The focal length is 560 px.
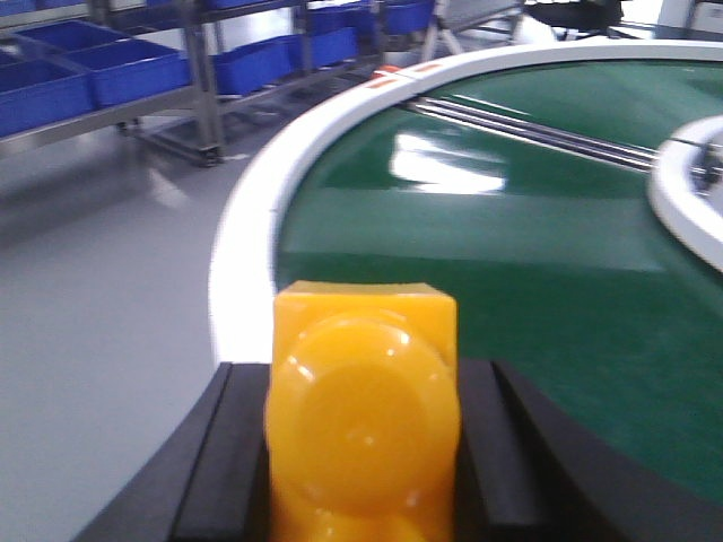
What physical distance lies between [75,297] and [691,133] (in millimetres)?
1815

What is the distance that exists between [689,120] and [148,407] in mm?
1426

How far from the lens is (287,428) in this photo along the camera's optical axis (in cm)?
8.4

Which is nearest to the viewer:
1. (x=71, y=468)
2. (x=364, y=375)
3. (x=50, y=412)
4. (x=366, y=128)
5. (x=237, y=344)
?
(x=364, y=375)

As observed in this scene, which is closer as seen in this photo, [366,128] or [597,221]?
[597,221]

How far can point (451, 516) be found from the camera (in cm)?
9.1

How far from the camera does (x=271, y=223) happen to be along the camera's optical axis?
0.664 m

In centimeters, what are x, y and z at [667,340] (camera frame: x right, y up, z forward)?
(29.9, -8.5, 54.8)

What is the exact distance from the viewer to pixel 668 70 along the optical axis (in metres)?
1.357

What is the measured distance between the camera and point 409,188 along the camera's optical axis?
0.827m

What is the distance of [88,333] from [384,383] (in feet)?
6.130

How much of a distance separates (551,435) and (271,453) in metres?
0.043

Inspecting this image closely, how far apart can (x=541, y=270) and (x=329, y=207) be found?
0.296 metres

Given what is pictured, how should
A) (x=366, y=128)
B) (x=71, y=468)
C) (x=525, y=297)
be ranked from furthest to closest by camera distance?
(x=71, y=468) → (x=366, y=128) → (x=525, y=297)

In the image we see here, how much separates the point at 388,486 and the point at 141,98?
2604 mm

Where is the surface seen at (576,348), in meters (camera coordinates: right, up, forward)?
(0.208, -0.091, 0.539)

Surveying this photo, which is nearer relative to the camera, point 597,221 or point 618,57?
point 597,221

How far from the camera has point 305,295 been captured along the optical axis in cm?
10.1

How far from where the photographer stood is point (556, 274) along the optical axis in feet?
2.100

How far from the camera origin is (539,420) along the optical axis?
0.090 meters

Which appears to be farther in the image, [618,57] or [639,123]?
[618,57]

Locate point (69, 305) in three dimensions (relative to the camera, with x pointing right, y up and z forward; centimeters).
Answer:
(-95.4, -17.1, 185.4)

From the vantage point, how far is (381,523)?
86 mm
